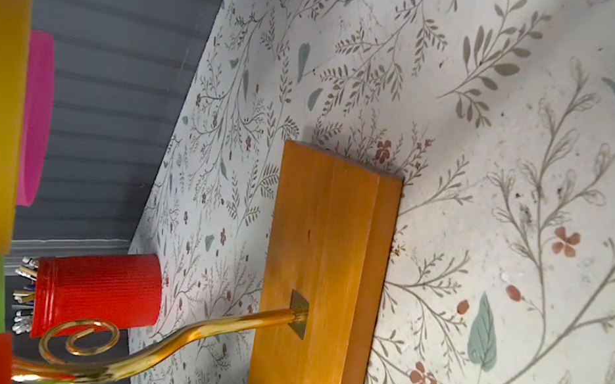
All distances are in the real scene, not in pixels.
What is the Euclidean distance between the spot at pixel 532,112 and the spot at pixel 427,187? 6.9 cm
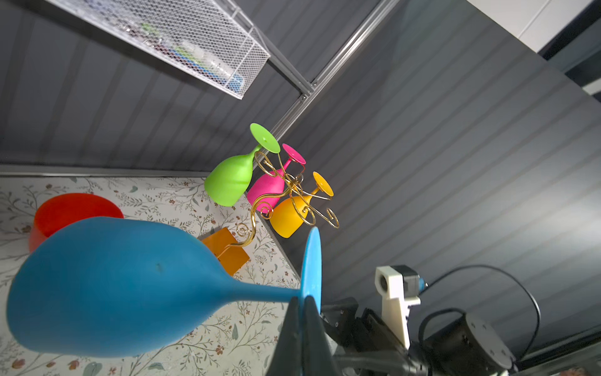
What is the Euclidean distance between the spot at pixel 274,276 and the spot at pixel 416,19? 90.2 cm
